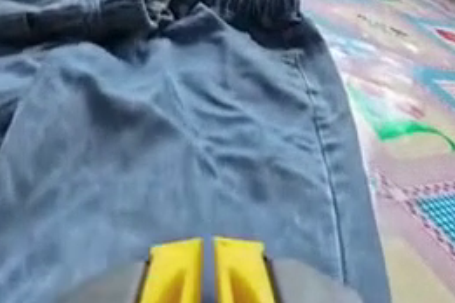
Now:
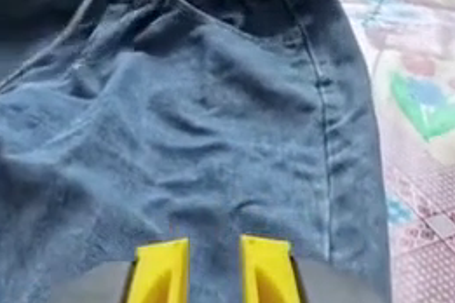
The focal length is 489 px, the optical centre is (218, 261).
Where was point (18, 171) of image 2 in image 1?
[117, 101]
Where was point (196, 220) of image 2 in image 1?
[237, 164]
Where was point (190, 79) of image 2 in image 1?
[213, 66]
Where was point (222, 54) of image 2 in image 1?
[239, 55]
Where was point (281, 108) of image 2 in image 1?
[283, 102]
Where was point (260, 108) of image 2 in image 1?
[267, 98]
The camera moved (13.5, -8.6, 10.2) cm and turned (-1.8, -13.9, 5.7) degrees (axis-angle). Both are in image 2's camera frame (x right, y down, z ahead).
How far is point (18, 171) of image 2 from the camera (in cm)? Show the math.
Match in image 1: (117, 101)
Lens distortion: too large to triangulate
Estimated depth ≈ 32.3 cm
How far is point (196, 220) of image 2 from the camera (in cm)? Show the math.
Match in image 1: (237, 164)
Lens distortion: small
Without the rotation = (237, 164) rotated by (1.8, 13.9, -5.7) degrees = (349, 136)
Shift in x = 349 − 196 = 153 px
Pixels from centre = 349 − 218 = 131 px
Depth = (focal length × move right − pixels from centre × move ahead) ÷ shift = (489 × 13.5 − 131 × 10.2) ÷ 153 = (6601.5 − 1336.2) ÷ 153 = 5265.3 ÷ 153 = 34.4 cm
